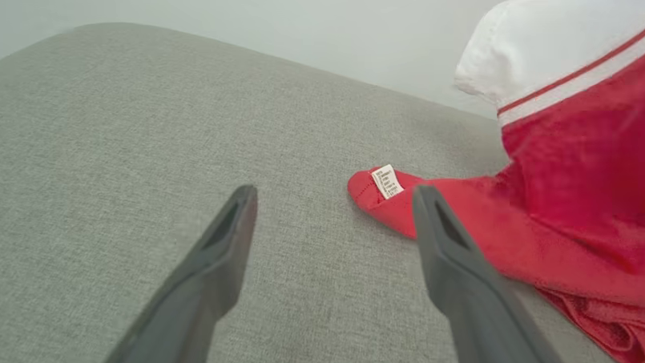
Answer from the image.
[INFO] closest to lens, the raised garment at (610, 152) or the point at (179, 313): the point at (179, 313)
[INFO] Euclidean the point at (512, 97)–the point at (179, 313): 0.259 metres
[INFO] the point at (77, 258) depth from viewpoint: 0.192 metres
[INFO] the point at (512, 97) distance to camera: 0.261 metres
